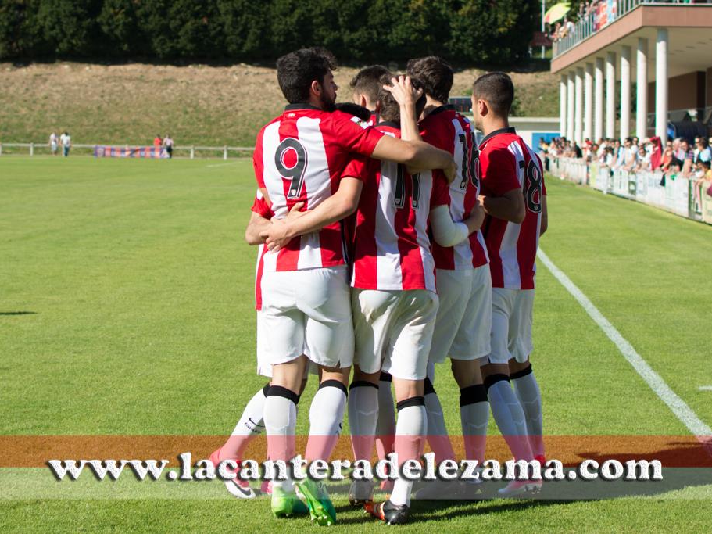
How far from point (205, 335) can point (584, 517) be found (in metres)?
5.50

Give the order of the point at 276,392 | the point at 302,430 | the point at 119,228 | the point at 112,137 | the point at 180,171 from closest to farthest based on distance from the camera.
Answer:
1. the point at 276,392
2. the point at 302,430
3. the point at 119,228
4. the point at 180,171
5. the point at 112,137

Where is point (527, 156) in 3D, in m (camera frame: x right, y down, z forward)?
(0.92, -0.59, 5.45)

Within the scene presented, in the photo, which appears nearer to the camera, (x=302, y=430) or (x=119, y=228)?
(x=302, y=430)

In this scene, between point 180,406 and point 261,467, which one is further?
point 180,406

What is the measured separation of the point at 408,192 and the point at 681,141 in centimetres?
2369

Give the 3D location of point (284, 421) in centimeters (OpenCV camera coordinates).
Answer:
(-33, 72, 468)

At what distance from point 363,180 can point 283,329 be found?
0.78 m

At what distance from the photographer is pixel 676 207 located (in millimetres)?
24839

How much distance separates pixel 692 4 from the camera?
1301 inches

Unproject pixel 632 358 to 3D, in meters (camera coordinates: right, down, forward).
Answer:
(2.37, 0.78, 8.68)

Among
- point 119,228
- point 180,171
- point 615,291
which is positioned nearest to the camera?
point 615,291

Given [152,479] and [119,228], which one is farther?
[119,228]

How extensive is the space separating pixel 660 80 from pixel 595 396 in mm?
29249

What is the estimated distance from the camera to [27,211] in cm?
2334

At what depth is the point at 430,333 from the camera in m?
4.71

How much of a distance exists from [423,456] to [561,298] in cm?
740

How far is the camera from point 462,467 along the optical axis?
17.6 feet

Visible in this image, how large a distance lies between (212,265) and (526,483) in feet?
34.0

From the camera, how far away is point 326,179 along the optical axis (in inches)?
178

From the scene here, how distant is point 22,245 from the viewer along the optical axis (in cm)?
1716

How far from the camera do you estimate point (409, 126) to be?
4.50 m

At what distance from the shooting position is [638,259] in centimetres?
1608
